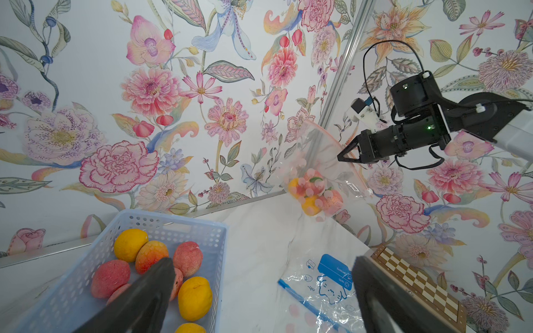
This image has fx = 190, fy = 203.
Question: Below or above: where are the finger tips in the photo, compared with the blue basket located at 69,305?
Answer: above

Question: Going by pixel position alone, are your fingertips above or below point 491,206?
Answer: below

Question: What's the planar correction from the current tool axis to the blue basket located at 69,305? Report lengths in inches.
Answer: 12.6 inches left / 9.8 inches down

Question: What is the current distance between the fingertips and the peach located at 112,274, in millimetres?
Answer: 392 millimetres

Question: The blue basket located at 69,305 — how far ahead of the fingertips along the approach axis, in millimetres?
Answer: 112 millimetres

